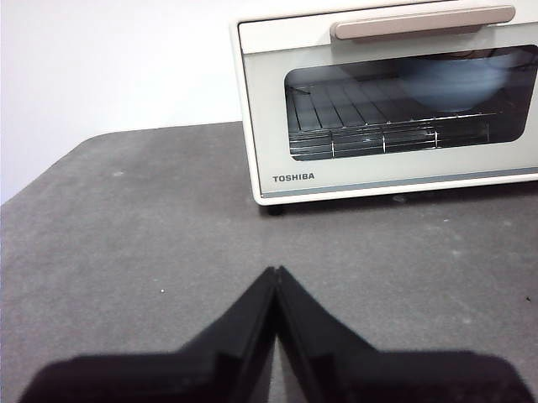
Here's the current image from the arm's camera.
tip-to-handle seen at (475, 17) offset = 0.15 metres to the right, then 0.10 metres up, then 0.21 metres forward
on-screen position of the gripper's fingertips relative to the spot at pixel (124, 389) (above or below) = above
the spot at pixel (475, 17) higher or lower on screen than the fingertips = higher
